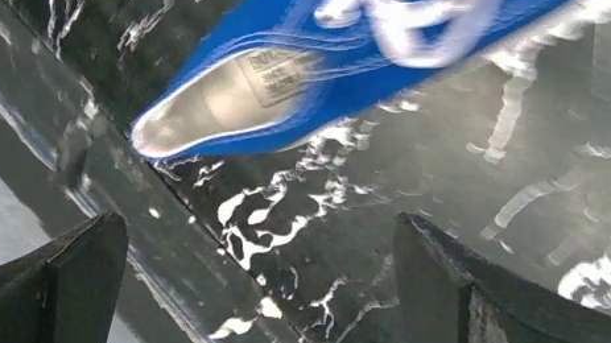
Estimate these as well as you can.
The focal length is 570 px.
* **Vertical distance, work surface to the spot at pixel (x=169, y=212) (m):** 0.000
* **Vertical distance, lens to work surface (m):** 0.252
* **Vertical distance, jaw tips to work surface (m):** 0.138
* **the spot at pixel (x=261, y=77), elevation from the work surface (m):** 0.062
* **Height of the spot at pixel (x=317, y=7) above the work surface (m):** 0.060
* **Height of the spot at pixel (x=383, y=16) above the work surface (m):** 0.063
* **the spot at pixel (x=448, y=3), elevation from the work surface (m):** 0.054
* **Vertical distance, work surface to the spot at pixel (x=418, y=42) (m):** 0.058
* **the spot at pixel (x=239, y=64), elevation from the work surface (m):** 0.064
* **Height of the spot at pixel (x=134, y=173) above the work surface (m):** 0.000
